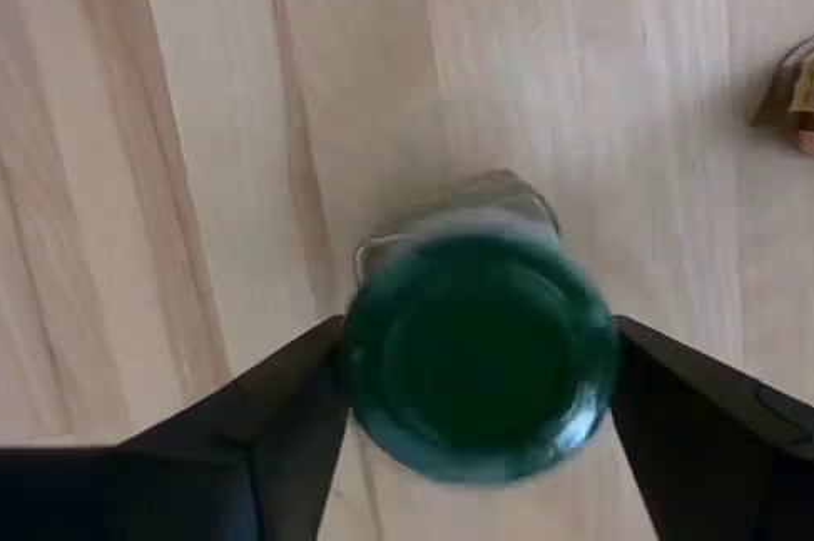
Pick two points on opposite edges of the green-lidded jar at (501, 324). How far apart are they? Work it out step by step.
Actual span ≈ 4.4 cm
Endpoints: (353, 407), (586, 278)
Apparent span = √((586 − 353)² + (407 − 278)²) = 266 px
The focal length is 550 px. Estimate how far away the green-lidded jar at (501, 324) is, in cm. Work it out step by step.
Depth = focal length × actual span ÷ apparent span = 550 × 4.4 ÷ 266 = 9.1 cm
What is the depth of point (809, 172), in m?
0.176
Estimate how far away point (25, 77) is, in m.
0.192
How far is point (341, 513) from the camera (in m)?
0.214
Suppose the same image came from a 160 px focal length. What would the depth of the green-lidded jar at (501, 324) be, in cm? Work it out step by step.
Depth = focal length × actual span ÷ apparent span = 160 × 4.4 ÷ 266 = 2.6 cm
